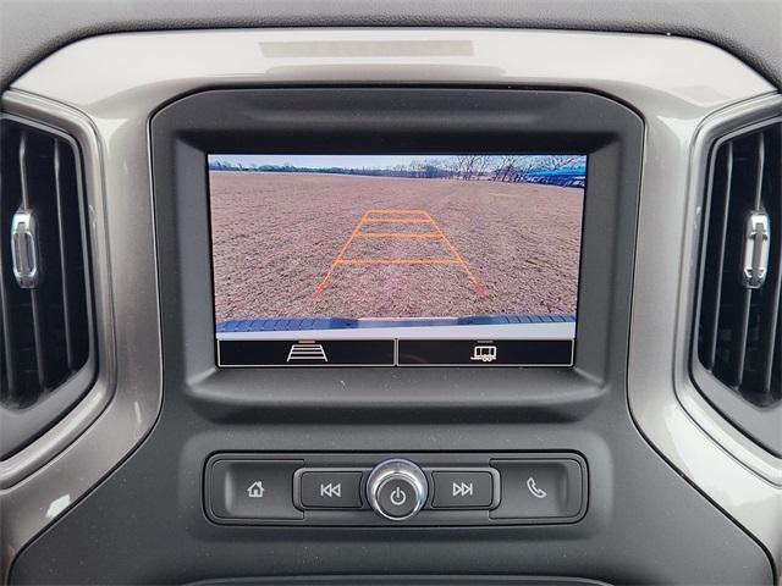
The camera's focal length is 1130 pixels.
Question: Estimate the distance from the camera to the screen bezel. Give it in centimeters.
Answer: 45.5

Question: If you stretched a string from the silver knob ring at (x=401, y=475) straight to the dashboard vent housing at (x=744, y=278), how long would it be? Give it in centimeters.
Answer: 16.4

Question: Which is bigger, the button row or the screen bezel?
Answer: screen bezel

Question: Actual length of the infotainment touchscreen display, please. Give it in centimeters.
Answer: 15.2

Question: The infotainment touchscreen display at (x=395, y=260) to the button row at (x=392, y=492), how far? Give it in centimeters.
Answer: 9.6

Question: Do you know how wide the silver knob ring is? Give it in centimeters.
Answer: 2.6

